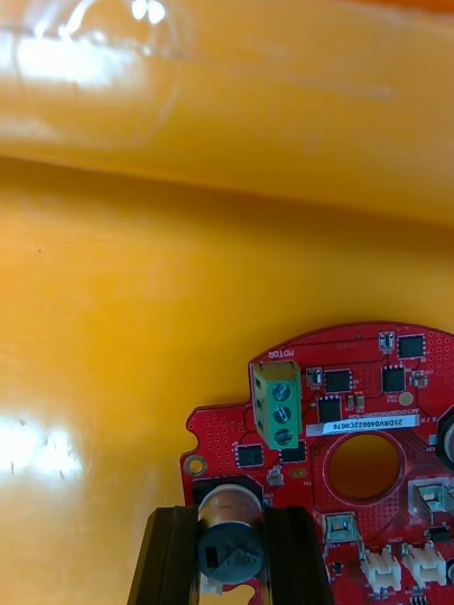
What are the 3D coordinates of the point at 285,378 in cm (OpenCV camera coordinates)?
(1.3, 1.7, 10.0)

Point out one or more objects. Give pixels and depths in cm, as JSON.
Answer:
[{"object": "green terminal block", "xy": [277, 402], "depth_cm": 9.9}, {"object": "red circuit board", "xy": [361, 468], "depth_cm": 11.4}, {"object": "round black component", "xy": [229, 549], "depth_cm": 9.4}]

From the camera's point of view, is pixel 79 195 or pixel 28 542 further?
pixel 28 542

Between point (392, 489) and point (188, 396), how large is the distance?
5.9cm

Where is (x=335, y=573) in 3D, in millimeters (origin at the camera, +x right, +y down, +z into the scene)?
(29, 73, 116)

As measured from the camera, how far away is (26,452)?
0.121 meters

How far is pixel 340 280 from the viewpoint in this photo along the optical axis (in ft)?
0.352

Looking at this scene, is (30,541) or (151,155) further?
(30,541)

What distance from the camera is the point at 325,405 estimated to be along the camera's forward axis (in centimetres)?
10.9

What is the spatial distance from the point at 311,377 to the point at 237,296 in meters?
0.027

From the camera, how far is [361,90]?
3.73 inches

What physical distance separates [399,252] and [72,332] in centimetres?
8.3

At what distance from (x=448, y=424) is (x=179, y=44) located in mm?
109

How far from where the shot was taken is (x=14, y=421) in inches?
4.64

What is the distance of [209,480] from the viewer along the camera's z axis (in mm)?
113

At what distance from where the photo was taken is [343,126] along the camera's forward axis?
0.097 metres

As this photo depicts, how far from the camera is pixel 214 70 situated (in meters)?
0.093
